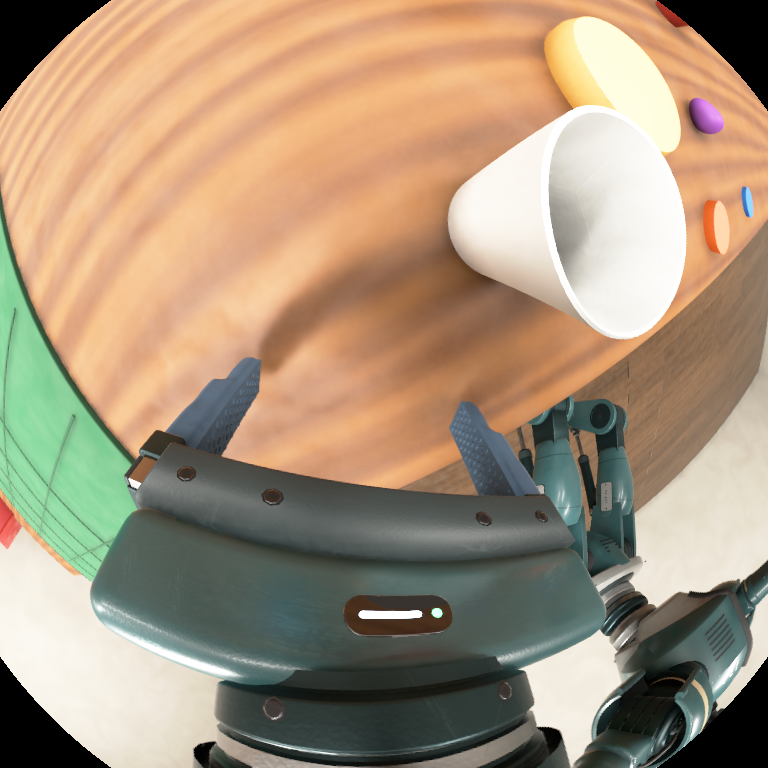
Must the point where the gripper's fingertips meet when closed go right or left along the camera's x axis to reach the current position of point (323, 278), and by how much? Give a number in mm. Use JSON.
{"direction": "left", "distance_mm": 18}

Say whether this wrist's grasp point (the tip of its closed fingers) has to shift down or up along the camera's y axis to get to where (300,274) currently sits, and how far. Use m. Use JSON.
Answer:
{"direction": "up", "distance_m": 0.062}

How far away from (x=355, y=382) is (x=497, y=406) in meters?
0.094

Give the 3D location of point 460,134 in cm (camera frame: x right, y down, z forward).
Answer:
(3.9, -12.8, 10.2)

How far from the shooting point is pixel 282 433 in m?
0.174

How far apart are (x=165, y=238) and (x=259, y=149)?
0.235ft

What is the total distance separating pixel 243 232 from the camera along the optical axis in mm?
118

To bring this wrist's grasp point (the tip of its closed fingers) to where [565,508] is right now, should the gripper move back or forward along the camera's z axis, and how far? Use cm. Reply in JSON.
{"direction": "forward", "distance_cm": 29.7}

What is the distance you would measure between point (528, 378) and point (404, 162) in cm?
14.8

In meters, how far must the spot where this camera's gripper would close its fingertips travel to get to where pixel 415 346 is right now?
0.040

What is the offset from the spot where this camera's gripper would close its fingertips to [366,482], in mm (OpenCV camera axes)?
(0, 65, 47)

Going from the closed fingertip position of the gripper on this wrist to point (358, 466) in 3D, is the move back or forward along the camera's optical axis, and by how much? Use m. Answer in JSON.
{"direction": "forward", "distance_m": 0.039}

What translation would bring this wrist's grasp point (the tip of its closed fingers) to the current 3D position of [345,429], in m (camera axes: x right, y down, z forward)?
(-0.012, 0.022, 0.024)

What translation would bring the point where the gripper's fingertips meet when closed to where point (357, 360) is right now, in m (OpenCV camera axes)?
(-0.002, -0.020, 0.004)

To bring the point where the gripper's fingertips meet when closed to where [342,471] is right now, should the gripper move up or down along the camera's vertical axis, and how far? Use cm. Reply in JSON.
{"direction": "down", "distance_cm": 5.5}

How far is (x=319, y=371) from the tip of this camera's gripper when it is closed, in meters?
0.028

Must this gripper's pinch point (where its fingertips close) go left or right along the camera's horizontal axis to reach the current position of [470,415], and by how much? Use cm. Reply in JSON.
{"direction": "right", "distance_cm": 5.8}

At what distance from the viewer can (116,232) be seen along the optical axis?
0.333ft

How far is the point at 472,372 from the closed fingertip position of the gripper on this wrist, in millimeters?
68

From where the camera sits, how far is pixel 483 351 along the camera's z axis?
15.9 centimetres
